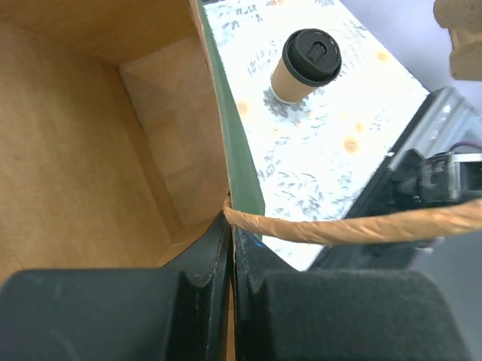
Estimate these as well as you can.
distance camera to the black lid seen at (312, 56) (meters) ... 0.406
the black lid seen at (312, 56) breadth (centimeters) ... 8.2
